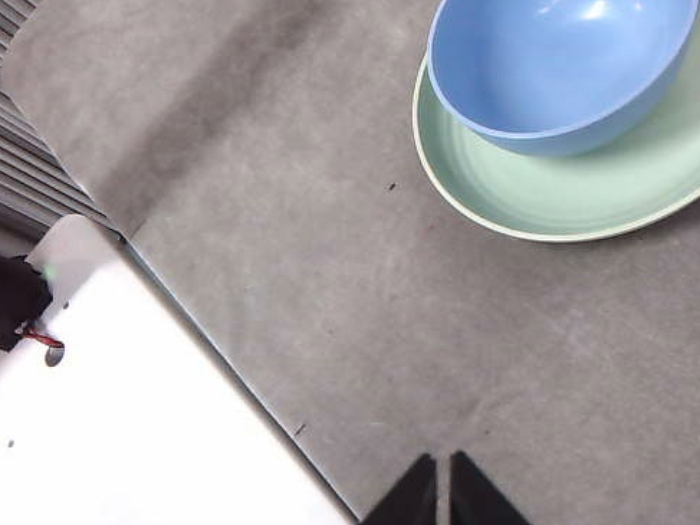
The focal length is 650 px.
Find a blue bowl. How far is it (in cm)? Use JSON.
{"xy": [565, 51], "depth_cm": 37.4}
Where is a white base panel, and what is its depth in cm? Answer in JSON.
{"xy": [127, 465], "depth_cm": 41.8}
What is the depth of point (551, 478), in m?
0.312
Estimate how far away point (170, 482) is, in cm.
40.0
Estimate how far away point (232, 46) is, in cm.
50.6
